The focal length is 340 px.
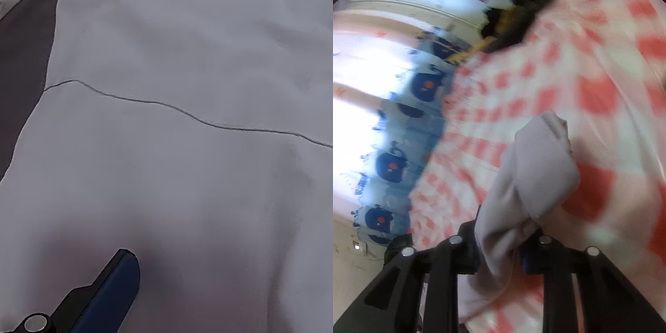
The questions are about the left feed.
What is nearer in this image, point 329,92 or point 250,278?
point 250,278

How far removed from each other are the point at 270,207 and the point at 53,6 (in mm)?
201

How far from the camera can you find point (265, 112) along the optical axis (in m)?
0.15

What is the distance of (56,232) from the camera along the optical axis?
0.14 meters

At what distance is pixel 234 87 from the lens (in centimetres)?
16.2

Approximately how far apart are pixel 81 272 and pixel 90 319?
4.6 cm

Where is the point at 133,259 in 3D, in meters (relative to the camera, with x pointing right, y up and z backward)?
(-0.013, -0.033, -0.120)

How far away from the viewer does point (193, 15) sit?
0.19 metres

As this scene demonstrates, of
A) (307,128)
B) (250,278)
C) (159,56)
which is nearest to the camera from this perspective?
(250,278)

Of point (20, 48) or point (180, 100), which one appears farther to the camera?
point (20, 48)

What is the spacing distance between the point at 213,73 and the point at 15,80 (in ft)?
0.43

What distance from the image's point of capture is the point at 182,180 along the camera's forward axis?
0.469ft

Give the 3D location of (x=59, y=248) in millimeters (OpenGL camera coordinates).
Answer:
(-48, -34, -139)

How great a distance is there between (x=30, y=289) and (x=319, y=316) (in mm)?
119

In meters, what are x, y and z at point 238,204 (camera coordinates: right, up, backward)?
(0.028, -0.015, -0.134)

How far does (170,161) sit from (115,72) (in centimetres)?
6.3

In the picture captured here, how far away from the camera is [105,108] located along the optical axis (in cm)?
16.7

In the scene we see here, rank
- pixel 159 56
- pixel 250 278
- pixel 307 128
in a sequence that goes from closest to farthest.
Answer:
1. pixel 250 278
2. pixel 307 128
3. pixel 159 56

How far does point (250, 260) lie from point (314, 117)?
74 millimetres

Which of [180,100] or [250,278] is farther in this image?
[180,100]

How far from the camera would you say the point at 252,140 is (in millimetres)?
146

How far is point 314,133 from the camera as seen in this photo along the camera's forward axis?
14.2 cm

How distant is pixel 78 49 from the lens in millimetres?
192
